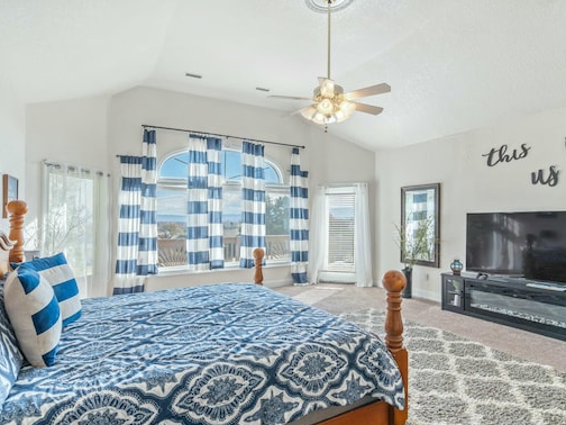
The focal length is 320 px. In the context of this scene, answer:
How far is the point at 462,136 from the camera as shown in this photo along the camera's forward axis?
461cm

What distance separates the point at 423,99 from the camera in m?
4.24

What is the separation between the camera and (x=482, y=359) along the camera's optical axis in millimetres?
2757

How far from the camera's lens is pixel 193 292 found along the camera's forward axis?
259 cm

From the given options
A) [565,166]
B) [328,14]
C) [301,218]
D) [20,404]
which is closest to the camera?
[20,404]

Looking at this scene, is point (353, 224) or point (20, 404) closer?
point (20, 404)

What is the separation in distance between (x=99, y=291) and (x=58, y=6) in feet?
10.5

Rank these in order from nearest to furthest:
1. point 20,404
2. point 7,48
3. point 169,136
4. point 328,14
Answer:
point 20,404 < point 7,48 < point 328,14 < point 169,136

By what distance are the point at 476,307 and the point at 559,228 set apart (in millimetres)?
1283

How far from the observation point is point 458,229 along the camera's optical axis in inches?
182

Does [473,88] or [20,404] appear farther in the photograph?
[473,88]

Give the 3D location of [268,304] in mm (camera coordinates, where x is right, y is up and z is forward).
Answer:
(-98, -634, 2222)

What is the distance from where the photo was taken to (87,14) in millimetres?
2438

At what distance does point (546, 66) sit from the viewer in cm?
323

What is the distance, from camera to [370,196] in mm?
5948

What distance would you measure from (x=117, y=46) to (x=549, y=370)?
4.68m

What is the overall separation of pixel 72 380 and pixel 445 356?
9.22 ft

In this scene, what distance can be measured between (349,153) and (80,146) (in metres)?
4.23

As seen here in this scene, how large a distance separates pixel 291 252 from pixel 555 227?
11.8 feet

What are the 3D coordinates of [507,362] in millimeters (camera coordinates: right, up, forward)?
(1882, -1263, 2692)

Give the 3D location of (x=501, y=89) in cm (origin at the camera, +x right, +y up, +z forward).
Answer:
(245, 137, 367)

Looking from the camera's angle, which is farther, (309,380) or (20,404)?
(309,380)

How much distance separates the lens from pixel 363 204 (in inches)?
229
